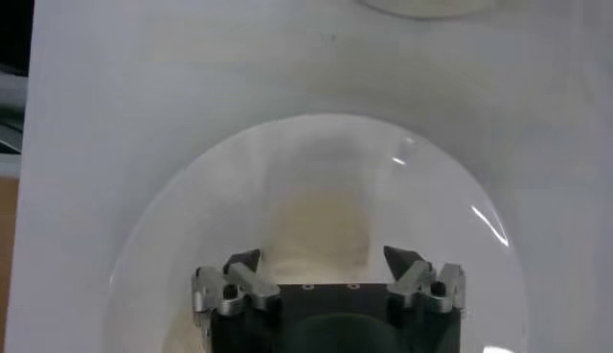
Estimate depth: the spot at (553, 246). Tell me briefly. 11.0 inches, roughly.
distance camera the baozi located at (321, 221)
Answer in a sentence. That's 9.6 inches.
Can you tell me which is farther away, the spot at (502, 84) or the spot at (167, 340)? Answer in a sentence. My answer is the spot at (502, 84).
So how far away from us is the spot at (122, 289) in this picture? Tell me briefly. Estimated at 8.4 inches.
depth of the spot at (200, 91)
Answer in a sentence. It's roughly 9.4 inches from the lens.
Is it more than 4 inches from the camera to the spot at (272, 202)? Yes
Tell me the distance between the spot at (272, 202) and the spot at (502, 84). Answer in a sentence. My estimate is 8.9 inches.
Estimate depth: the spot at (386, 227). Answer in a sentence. It's about 9.9 inches away.
